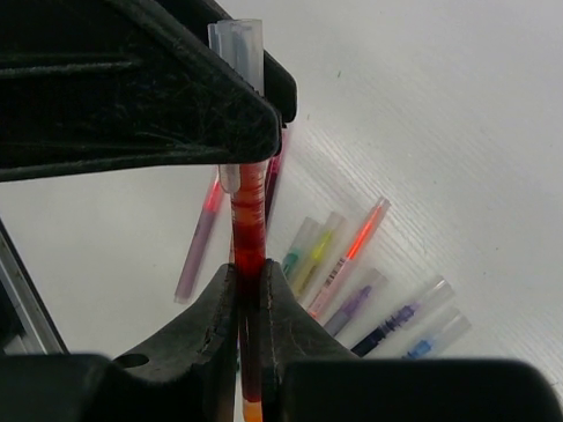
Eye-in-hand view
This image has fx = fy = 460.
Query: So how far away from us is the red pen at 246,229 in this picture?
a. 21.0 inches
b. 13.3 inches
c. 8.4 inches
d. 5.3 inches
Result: d. 5.3 inches
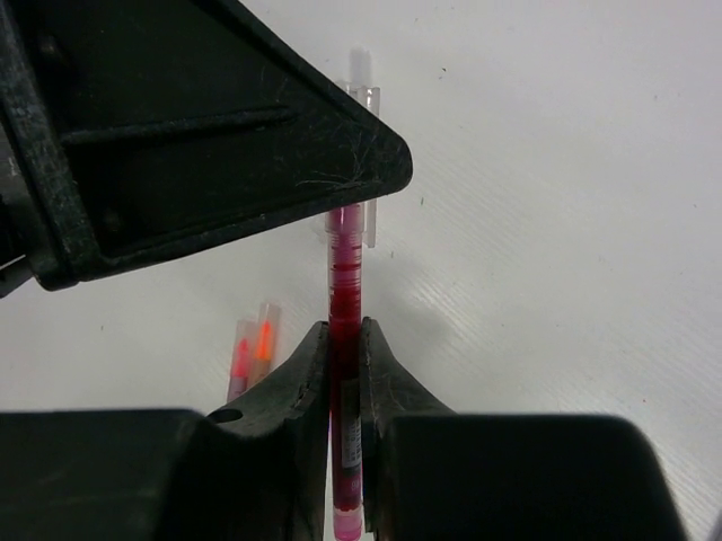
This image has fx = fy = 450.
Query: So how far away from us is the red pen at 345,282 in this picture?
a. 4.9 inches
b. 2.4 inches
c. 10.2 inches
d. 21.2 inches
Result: a. 4.9 inches
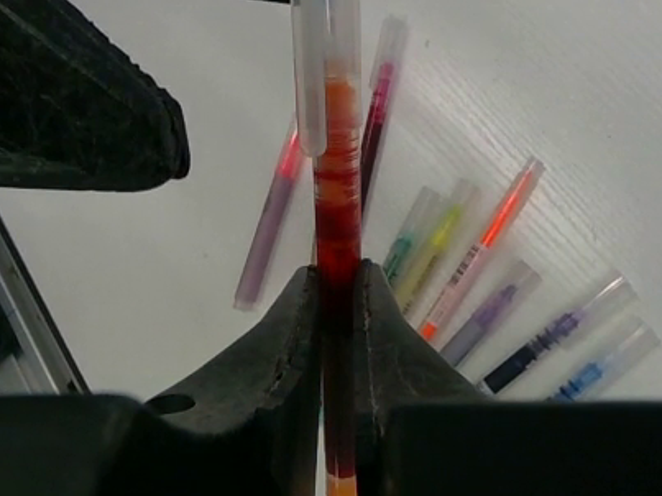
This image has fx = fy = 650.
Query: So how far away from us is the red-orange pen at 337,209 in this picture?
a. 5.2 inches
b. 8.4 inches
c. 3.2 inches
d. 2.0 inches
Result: a. 5.2 inches
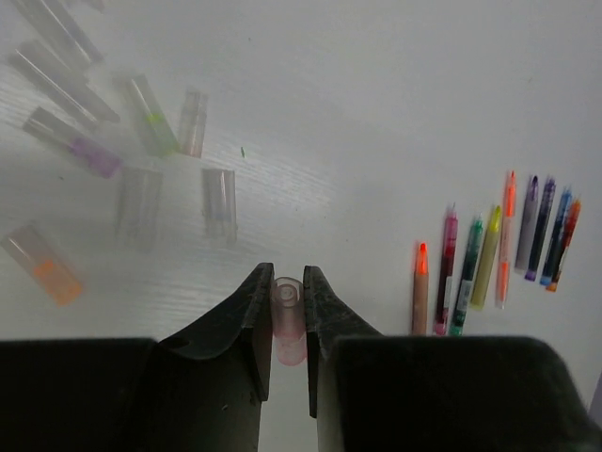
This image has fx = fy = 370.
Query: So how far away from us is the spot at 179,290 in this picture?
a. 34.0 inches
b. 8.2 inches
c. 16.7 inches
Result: b. 8.2 inches
